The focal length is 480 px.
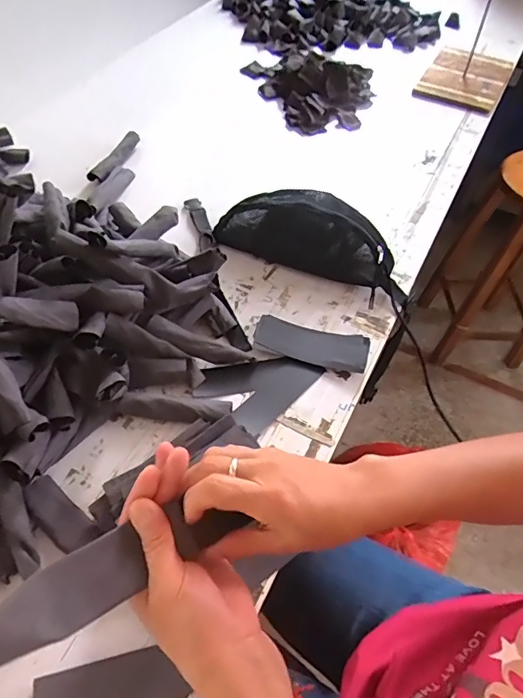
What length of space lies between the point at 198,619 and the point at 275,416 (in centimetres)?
33.2

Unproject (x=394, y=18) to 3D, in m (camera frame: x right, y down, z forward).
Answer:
(0.349, -0.867, 1.261)

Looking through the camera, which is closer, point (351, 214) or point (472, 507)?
point (472, 507)

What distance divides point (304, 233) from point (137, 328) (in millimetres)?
311

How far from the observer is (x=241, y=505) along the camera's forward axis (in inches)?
12.52

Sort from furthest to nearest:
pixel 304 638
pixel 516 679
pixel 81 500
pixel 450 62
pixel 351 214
1. pixel 450 62
2. pixel 351 214
3. pixel 304 638
4. pixel 81 500
5. pixel 516 679

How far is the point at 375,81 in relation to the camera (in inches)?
44.80

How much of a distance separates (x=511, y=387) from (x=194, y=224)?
4.134ft

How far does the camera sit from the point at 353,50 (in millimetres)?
1203

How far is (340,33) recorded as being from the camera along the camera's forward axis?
4.006 ft

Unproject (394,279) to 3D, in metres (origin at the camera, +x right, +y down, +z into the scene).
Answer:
(0.211, -0.110, 0.763)

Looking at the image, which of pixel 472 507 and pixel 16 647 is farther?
pixel 472 507

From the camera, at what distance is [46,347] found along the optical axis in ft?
1.791

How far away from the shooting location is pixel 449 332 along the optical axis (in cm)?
144.9

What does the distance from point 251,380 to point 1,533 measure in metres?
0.325

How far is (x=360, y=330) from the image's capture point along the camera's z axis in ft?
2.266

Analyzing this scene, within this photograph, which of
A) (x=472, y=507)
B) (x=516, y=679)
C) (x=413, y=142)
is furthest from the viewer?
(x=413, y=142)

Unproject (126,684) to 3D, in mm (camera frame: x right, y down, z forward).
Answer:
(-122, 302, 431)

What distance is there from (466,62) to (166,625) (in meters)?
1.318

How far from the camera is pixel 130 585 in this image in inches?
12.32

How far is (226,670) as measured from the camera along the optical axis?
294 millimetres

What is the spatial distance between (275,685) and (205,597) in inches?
2.76
